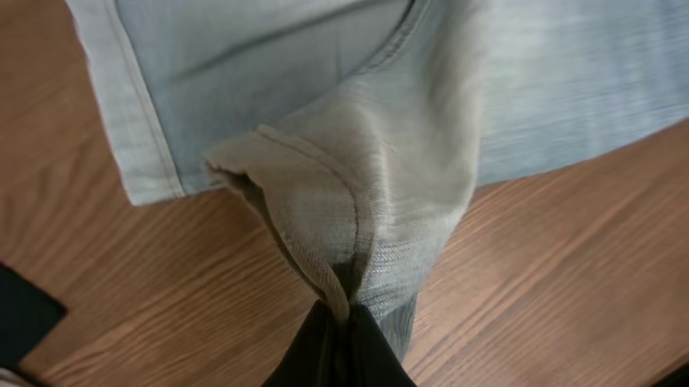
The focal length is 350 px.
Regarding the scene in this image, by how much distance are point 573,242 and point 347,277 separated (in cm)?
28.9

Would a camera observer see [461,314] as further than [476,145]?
Yes

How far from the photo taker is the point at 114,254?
26.4 cm

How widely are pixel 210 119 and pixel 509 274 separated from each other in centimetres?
28.3

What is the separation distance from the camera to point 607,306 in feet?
1.098

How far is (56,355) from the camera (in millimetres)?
273

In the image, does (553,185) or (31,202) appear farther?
(553,185)

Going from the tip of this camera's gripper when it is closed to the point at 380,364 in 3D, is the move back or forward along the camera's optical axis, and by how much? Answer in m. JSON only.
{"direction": "back", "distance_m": 0.035}

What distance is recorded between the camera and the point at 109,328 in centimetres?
27.4

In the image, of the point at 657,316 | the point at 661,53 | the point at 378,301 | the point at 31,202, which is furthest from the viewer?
the point at 657,316

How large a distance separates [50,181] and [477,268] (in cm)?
34.1

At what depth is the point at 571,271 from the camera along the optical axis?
321mm

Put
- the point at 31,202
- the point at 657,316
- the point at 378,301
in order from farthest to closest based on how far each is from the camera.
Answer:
1. the point at 657,316
2. the point at 31,202
3. the point at 378,301

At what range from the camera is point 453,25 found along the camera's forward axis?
25.4cm

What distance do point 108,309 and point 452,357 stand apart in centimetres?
29.7

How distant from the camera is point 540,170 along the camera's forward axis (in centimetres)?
28.8

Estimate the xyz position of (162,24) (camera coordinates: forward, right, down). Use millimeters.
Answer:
(237, -126, -117)

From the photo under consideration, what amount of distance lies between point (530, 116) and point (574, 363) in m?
0.255

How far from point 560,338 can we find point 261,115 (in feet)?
1.126

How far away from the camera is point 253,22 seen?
24.4 centimetres

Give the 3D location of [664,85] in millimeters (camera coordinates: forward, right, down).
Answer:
(285, 262, -90)

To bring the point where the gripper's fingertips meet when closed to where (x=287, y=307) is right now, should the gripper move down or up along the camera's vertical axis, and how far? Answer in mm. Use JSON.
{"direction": "down", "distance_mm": 61}

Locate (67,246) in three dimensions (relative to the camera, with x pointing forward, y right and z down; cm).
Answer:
(25.8, -20.8, 3.9)

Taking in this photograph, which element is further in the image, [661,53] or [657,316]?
[657,316]

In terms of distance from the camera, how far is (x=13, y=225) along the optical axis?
0.250 metres

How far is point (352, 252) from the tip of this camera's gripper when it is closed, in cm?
2.7

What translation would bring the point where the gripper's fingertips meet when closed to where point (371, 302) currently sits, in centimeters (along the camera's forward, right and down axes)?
(3.0, 1.0, 0.5)
